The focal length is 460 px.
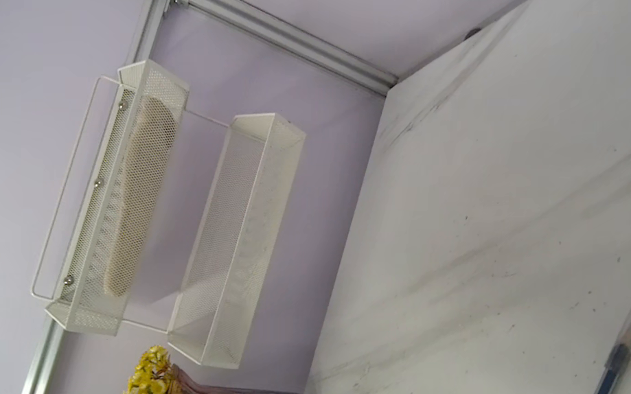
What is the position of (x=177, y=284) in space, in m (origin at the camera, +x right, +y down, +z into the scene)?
(-0.219, 0.129, 0.699)

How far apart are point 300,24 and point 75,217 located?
44.7 centimetres

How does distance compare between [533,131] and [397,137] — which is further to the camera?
[397,137]

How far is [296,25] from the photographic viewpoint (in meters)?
0.776

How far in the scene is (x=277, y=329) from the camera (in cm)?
75.0

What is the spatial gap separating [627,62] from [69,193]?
66.4 cm

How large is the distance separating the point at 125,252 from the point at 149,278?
0.132 metres

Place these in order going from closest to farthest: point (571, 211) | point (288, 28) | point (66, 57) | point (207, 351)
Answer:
point (571, 211), point (207, 351), point (66, 57), point (288, 28)

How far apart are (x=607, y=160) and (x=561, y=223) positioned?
5.1 cm

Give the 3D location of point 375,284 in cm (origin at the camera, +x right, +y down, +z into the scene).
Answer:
(7.8, 11.2, 61.9)

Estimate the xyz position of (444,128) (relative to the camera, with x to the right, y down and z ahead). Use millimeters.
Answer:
(154, -74, 593)

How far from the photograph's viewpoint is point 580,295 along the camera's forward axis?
33.4 centimetres

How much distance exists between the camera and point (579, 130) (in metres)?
0.393

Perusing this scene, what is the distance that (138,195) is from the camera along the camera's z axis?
578mm

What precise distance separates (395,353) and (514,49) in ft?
1.063

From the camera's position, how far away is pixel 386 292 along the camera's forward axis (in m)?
0.588

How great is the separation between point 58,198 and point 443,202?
0.536 metres

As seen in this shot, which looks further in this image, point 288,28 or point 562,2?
point 288,28

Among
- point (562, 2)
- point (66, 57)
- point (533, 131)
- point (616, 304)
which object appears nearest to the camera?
point (616, 304)

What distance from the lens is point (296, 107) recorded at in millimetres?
801

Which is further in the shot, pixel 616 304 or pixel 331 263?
pixel 331 263

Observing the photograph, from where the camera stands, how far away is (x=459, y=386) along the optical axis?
0.406 m

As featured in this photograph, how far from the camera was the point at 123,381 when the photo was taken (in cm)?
66.4
